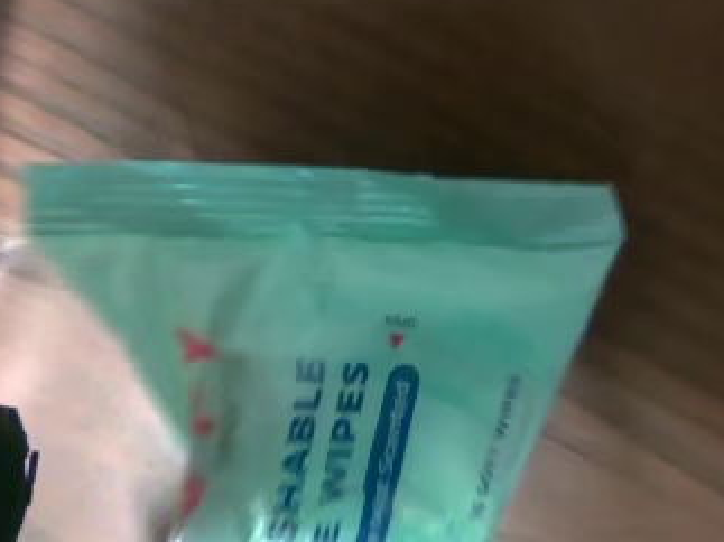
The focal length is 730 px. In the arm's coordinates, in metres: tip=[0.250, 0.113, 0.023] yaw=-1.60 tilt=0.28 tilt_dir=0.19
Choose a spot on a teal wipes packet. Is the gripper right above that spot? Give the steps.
Teal wipes packet: at (346, 307)
Going straight down, the gripper lands at: (365, 450)
Gap right in the picture ≈ -0.003 m
Gap up in the picture ≈ 0.018 m
Picture right, in the arm's axes = (cos(yaw), sin(yaw)) = (cos(-1.60), sin(-1.60)) = (-0.029, -1.000)
Picture up, in the arm's axes = (-sin(yaw), cos(yaw)) = (1.000, -0.029)
Move = gap right * picture right + gap up * picture up = -0.003 * (-0.029, -1.000) + 0.018 * (1.000, -0.029) = (0.018, 0.002) m
Target = tip + move = (0.250, 0.113) + (0.018, 0.002) = (0.268, 0.115) m
Length of the move = sqrt(0.018^2 + 0.002^2) = 0.018 m
Lined up (within 0.02 m)? 0.018 < 0.02, so yes
